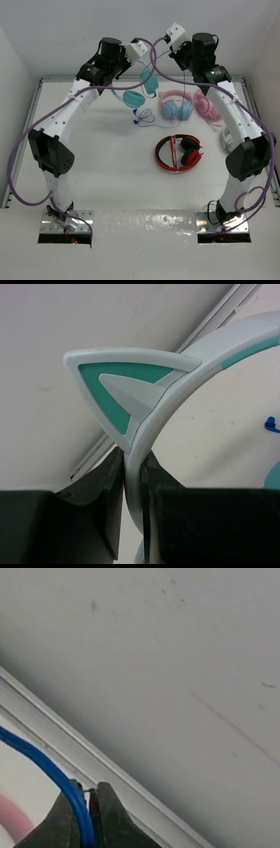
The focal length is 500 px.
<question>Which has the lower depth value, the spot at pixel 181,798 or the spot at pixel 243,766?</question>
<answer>The spot at pixel 243,766 is closest.</answer>
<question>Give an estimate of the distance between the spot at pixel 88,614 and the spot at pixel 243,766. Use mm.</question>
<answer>235 mm</answer>
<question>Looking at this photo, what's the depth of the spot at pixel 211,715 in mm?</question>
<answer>It's 527 mm away.</answer>
